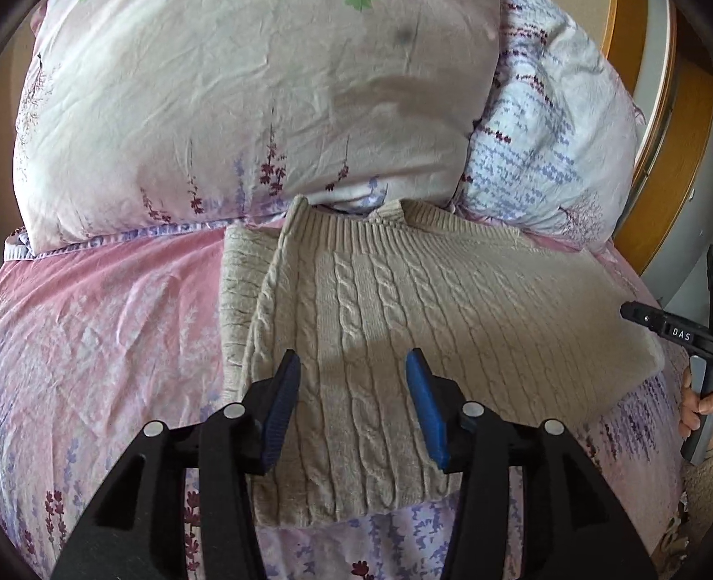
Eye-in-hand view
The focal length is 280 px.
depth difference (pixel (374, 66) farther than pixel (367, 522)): 2.2 inches
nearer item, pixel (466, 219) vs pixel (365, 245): pixel (365, 245)
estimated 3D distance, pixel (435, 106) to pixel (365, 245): 5.8 inches
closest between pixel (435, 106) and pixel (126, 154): pixel (126, 154)
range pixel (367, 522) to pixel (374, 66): 11.1 inches
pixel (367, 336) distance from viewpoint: 6.1 inches
